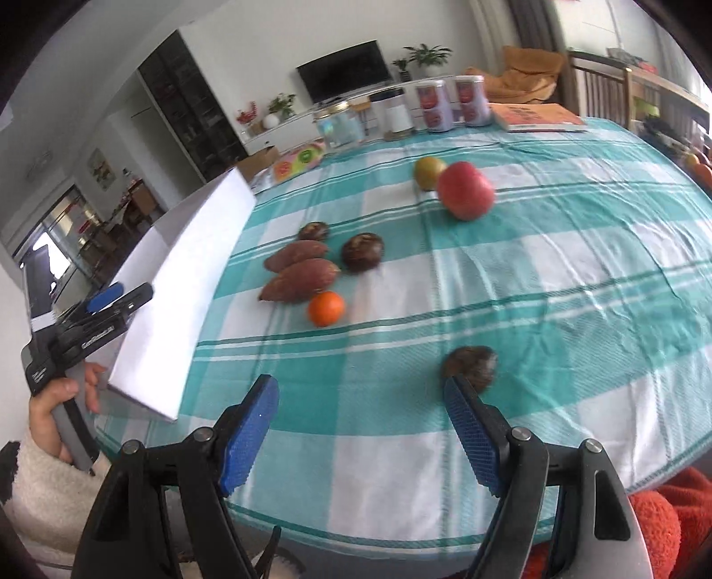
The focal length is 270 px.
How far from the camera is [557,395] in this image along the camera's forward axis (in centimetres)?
14.5

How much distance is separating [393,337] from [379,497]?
4.99 inches

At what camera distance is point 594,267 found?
7.43 inches

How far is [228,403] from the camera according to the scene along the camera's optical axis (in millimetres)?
239

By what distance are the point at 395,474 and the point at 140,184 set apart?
4.698 meters

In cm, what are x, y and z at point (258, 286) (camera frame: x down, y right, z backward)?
(-2.6, -13.2, -33.9)

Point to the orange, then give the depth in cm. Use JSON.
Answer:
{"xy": [325, 308], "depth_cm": 24.3}

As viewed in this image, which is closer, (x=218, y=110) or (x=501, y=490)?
(x=501, y=490)

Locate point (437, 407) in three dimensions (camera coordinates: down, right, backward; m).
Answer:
(0.070, 0.053, -0.175)

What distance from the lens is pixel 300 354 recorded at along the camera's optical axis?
248 millimetres

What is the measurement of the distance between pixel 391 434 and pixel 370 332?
9.1 centimetres

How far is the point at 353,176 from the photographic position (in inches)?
18.02

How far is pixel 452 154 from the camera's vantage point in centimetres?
40.3

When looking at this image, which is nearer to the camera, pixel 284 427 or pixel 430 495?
pixel 430 495

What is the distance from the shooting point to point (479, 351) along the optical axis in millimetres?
164

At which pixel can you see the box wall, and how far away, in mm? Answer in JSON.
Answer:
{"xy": [187, 290], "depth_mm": 319}

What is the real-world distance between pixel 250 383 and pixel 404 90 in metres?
0.616

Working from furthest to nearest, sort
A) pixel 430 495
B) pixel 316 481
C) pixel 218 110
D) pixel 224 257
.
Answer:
pixel 218 110 → pixel 224 257 → pixel 316 481 → pixel 430 495

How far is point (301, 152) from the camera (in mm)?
553
